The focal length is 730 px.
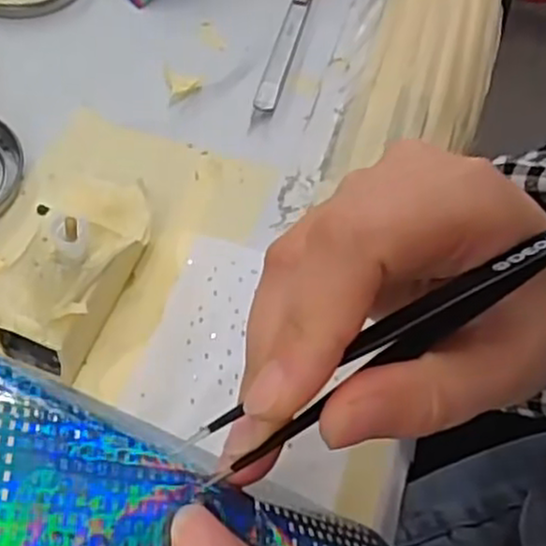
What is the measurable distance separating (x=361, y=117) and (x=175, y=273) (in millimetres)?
137

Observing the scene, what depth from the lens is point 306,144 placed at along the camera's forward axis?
0.37m

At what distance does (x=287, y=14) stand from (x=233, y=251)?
0.570 feet

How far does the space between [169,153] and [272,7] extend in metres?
0.14

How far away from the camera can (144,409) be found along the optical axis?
28.1 centimetres

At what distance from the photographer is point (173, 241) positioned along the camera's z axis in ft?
1.07

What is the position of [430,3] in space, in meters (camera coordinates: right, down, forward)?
(0.091, -0.160, 0.431)

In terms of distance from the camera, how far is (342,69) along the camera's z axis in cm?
40.3

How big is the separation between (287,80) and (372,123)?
0.05 meters

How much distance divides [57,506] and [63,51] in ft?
1.03

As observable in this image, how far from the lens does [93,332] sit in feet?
0.97

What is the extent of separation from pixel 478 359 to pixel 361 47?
0.902 feet

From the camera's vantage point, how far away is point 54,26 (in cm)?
40.8

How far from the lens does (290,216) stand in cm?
34.5

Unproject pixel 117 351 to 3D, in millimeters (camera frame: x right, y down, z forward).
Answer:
(-64, 31, 291)

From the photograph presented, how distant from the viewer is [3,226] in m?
0.32

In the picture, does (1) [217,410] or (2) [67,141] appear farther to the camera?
(2) [67,141]

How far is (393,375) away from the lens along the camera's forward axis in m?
0.17

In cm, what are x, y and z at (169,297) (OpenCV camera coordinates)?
(-4.5, 1.0, 31.0)
